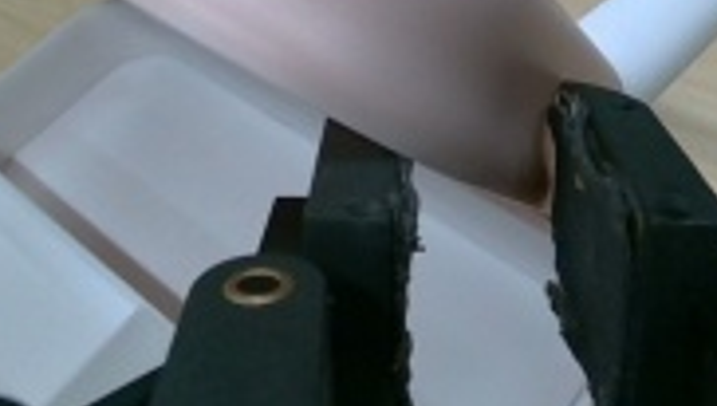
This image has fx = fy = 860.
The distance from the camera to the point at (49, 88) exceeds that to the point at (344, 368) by 22.2cm.
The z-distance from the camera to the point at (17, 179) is 29.9cm.
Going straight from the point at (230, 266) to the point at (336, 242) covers 1.0cm.
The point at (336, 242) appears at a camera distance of 7.8cm.
